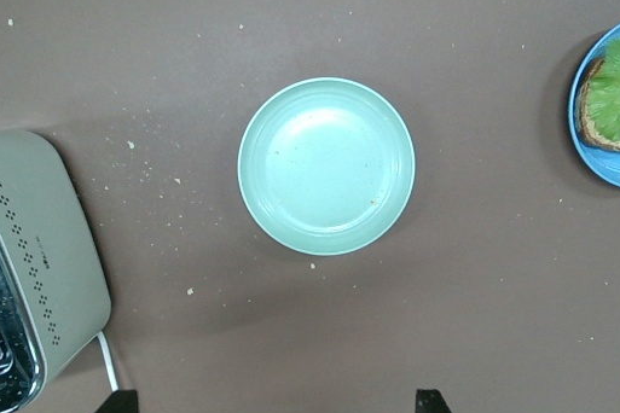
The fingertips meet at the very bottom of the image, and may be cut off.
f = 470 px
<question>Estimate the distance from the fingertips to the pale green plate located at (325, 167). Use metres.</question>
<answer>0.398</answer>
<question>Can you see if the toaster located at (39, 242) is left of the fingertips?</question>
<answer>Yes</answer>
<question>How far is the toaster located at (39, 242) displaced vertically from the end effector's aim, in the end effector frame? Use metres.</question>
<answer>up by 0.021</answer>
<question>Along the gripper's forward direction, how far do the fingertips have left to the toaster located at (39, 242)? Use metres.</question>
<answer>0.263</answer>
